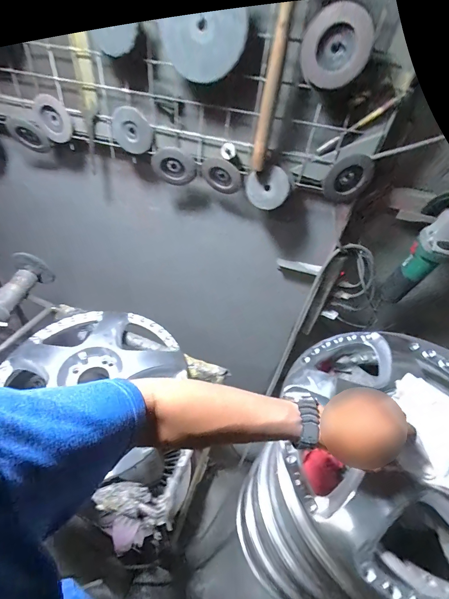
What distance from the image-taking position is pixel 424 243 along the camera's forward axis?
0.603 m

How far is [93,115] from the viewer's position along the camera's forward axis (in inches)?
26.40

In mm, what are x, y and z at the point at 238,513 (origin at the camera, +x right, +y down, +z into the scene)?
(52, 804, 1100)

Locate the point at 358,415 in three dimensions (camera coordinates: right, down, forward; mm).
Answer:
(176, 152, 387)

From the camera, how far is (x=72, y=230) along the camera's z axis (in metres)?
1.042

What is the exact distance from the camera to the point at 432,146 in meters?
0.576

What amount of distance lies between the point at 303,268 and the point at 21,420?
717 mm

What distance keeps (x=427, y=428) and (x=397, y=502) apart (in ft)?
0.470

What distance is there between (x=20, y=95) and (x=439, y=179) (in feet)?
3.057

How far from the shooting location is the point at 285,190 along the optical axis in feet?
1.973

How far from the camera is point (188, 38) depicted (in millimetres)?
506

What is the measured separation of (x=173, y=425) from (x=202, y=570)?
3.389ft

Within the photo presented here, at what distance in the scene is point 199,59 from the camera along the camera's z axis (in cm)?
52.4

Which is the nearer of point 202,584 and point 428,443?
point 428,443

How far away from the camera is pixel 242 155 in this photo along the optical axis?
1.980ft

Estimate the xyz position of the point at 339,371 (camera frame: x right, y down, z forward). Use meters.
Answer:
(0.268, 0.168, 0.684)

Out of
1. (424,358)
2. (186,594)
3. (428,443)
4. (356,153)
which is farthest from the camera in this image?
(186,594)

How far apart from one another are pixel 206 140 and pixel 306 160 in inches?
8.55

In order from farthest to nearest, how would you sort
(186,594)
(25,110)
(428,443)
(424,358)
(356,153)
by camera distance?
(186,594) > (25,110) > (424,358) > (356,153) > (428,443)

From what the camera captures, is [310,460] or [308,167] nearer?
[310,460]

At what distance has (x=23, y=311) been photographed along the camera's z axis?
850 millimetres

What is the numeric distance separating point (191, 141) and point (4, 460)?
2.093ft

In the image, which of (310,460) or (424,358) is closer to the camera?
(310,460)
